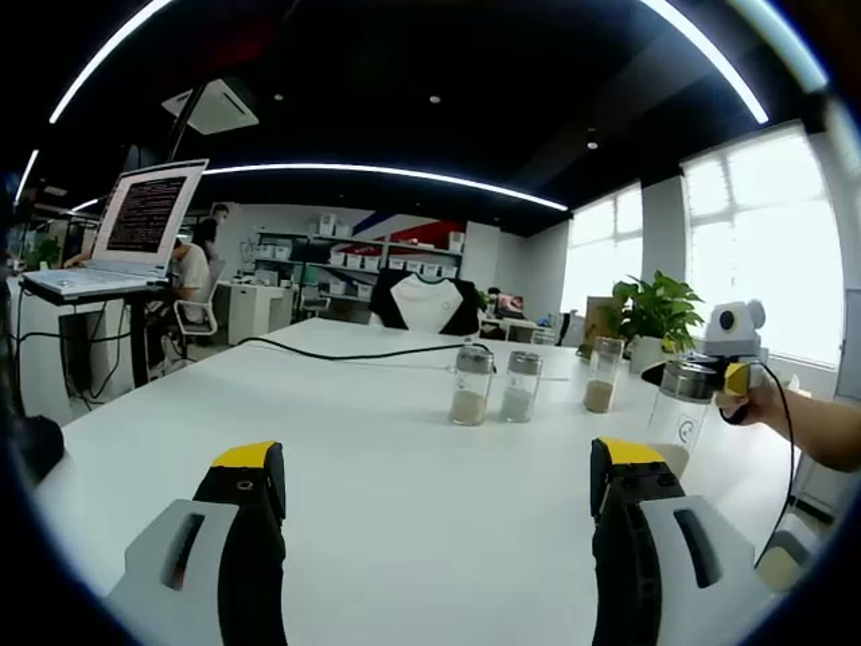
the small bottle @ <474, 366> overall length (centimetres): 9
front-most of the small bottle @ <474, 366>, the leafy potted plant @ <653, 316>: small bottle
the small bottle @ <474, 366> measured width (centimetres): 4
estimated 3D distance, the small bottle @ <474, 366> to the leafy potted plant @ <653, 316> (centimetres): 80
